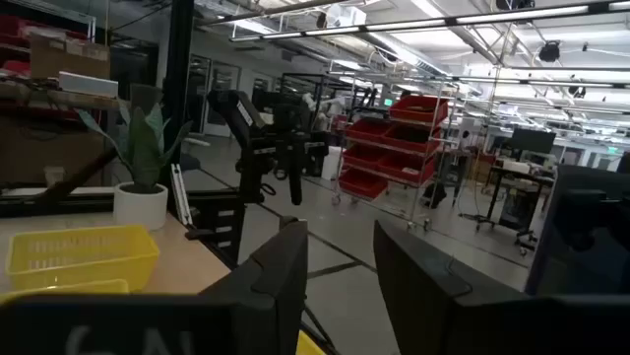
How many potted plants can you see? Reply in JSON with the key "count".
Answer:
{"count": 1}
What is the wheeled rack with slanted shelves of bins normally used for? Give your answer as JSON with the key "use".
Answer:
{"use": "storing and moving parts or items in bins"}
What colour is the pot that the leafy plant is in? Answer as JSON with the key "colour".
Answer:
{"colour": "white"}
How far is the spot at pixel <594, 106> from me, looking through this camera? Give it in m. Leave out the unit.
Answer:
4.06
